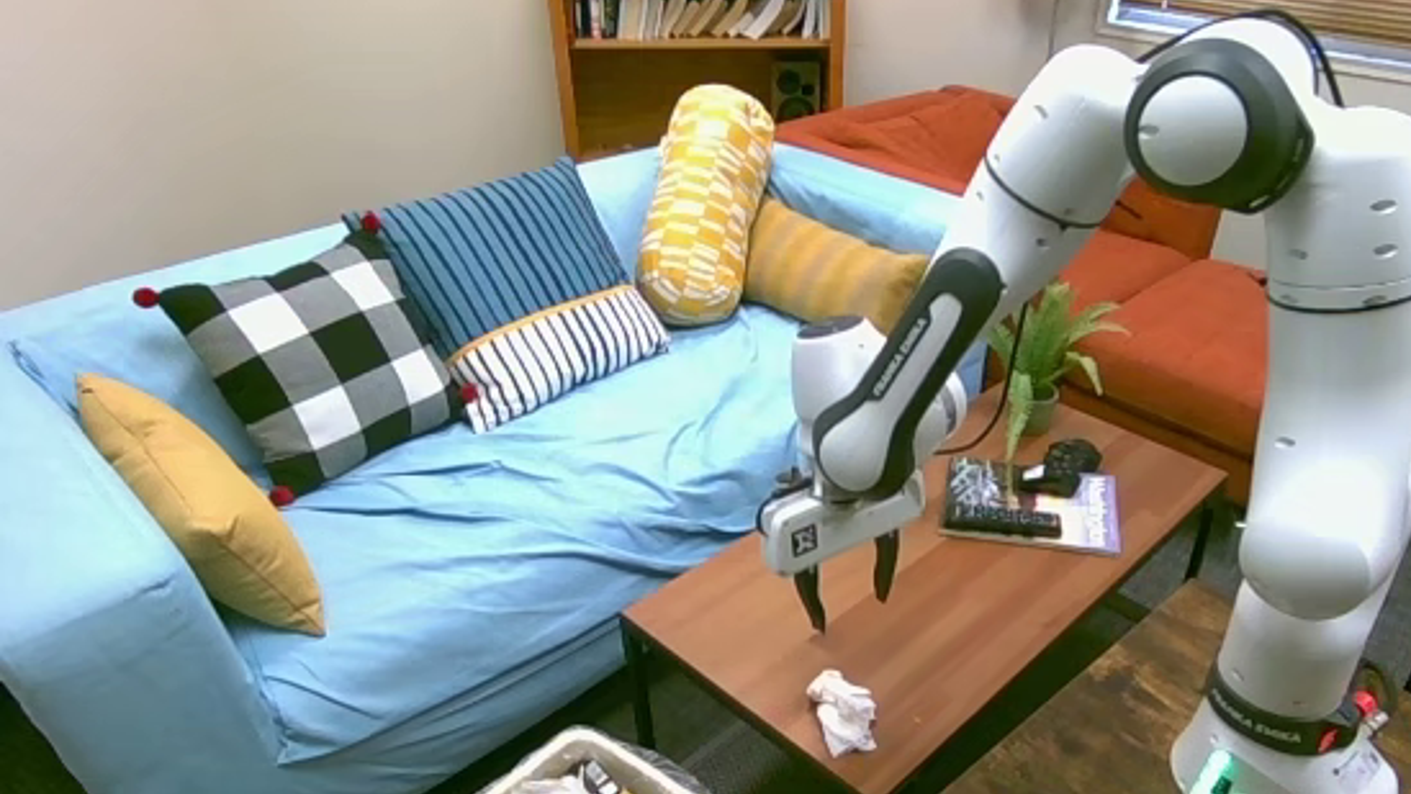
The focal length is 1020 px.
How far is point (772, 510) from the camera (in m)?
1.047
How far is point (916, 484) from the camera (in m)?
1.126
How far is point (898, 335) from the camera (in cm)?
84.7
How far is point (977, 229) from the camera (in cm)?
80.9
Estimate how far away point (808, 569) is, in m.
1.095
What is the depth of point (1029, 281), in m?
0.817
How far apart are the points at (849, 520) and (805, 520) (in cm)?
5.8
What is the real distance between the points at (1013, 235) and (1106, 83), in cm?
12.6
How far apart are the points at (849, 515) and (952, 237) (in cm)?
36.2
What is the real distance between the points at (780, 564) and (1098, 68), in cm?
55.5
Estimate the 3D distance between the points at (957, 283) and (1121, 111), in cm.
17.0
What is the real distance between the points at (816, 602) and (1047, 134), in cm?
55.7
